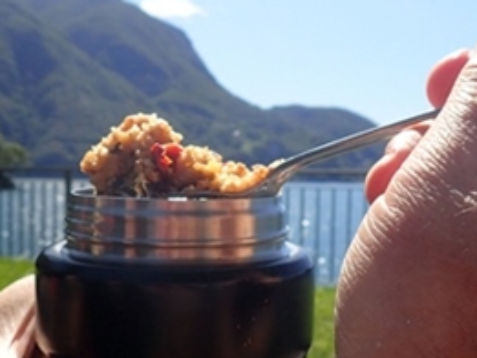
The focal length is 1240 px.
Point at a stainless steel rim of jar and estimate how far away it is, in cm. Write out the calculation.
Pixel: (176, 227)
Edge pixels: (66, 225), (287, 231)
Size in the image = √((287 − 66)² + (231 − 225)²) = 221 px
Physical size ≈ 7.3 cm
Distance from the camera = focal length × physical size / size in the image = 1240 × 7.3 / 221 = 41.0 cm
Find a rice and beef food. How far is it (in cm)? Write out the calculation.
Pixel: (161, 163)
Edge pixels: (84, 154), (265, 176)
Size in the image = √((265 − 84)² + (176 − 154)²) = 182 px
Physical size ≈ 6.3 cm
Distance from the camera = focal length × physical size / size in the image = 1240 × 6.3 / 182 = 42.9 cm
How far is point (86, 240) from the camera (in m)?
0.415
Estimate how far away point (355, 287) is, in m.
0.409
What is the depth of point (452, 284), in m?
0.399
